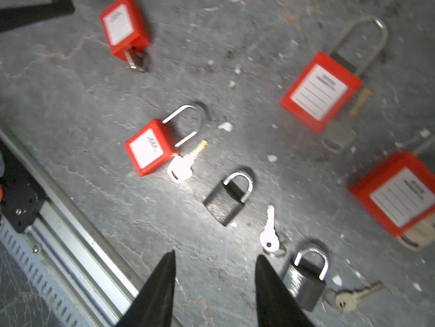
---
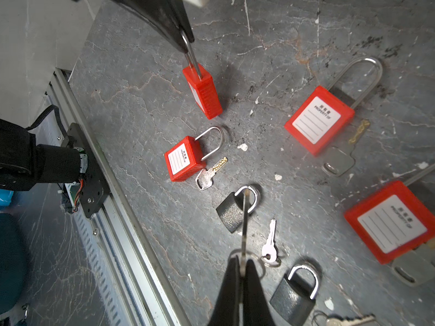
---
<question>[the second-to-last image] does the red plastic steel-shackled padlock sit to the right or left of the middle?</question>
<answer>Right.</answer>
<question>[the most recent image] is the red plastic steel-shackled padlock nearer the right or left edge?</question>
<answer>Right.</answer>
